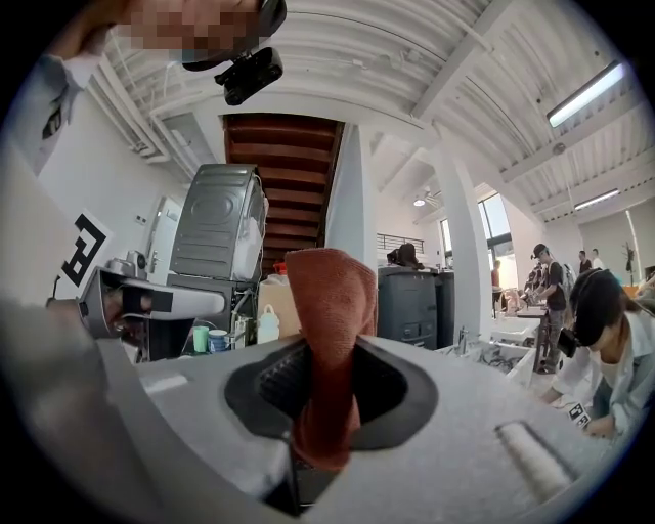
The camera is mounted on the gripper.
- Give a pixel on any cloth, and its distance along the optical axis in centimetres.
= [328, 306], 8 cm
